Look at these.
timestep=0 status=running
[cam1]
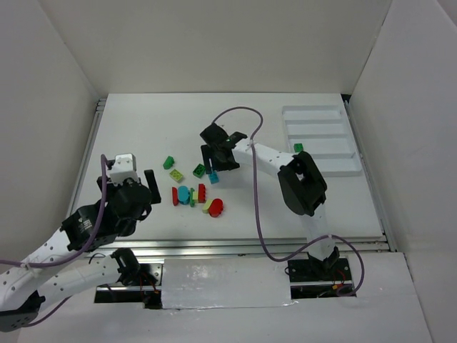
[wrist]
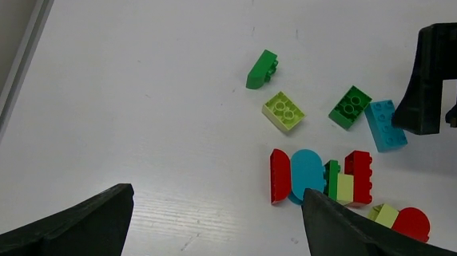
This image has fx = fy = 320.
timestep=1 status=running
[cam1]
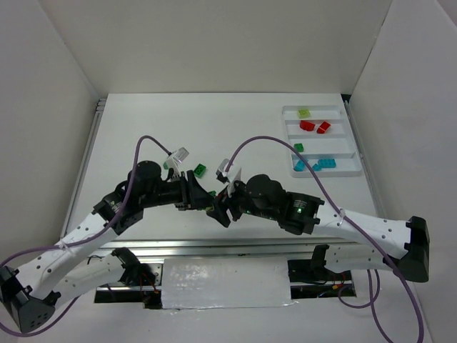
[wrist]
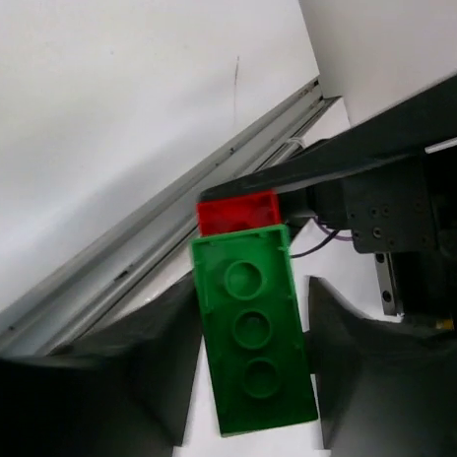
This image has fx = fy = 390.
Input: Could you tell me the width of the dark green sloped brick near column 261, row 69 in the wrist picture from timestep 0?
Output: 26 mm
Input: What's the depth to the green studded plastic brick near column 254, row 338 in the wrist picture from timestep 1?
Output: 124 mm
